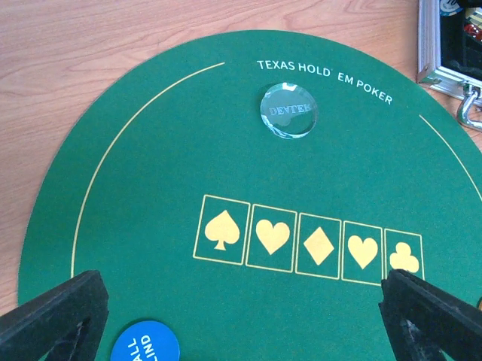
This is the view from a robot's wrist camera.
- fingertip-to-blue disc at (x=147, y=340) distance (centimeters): 16.3
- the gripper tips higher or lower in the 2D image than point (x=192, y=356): higher
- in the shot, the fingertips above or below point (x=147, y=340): above
